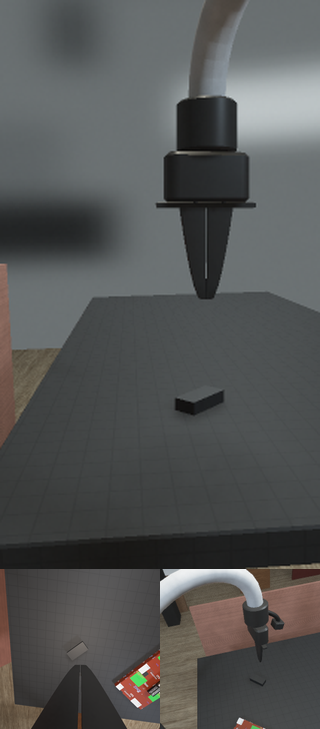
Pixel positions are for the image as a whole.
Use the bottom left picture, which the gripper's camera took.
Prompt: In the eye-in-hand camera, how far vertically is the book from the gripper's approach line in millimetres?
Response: 114 down

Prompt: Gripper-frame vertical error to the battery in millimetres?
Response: 129 down

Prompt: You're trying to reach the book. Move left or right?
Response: right

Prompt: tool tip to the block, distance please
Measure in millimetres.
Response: 116

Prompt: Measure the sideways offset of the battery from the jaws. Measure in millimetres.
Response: 232 right

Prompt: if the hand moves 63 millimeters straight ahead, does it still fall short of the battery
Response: Yep.

